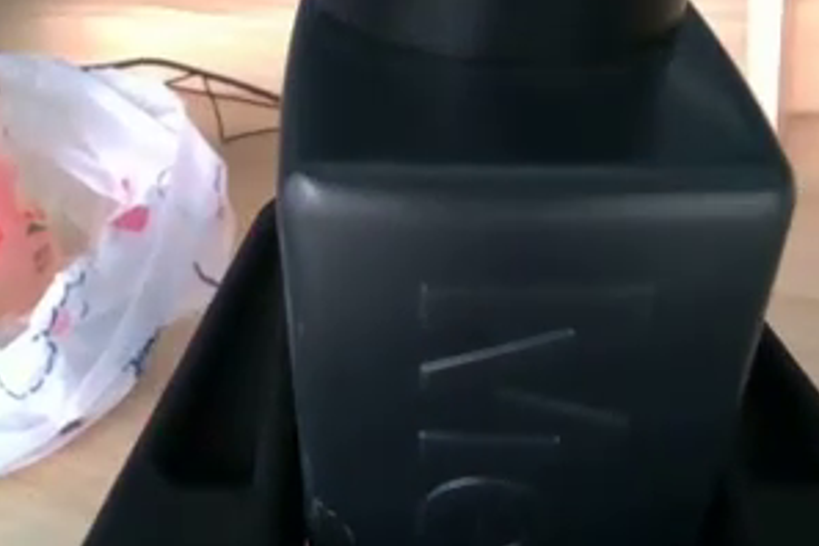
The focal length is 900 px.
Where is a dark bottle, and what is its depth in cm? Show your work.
Location: (536, 191)
Opposite edges: (282, 228), (787, 228)
Apparent span = 787 - 282 = 505 px
True span ≈ 3.5 cm
Depth = focal length · true span / apparent span = 900 · 3.5 / 505 = 6.2 cm
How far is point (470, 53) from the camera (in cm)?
6.9
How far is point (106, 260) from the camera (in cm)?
42.3
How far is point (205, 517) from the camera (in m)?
0.08
